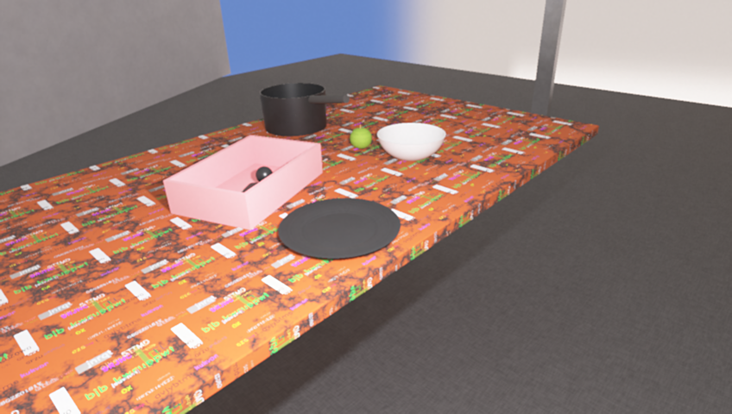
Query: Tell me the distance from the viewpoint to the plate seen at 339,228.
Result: 0.92 meters.
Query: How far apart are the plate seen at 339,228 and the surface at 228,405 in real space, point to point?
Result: 0.87 meters.
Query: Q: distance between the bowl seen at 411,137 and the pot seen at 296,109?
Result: 0.35 meters.
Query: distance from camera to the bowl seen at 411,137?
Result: 1.31 meters.
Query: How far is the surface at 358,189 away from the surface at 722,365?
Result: 1.38 meters.
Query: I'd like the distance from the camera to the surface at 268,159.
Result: 1.21 meters.
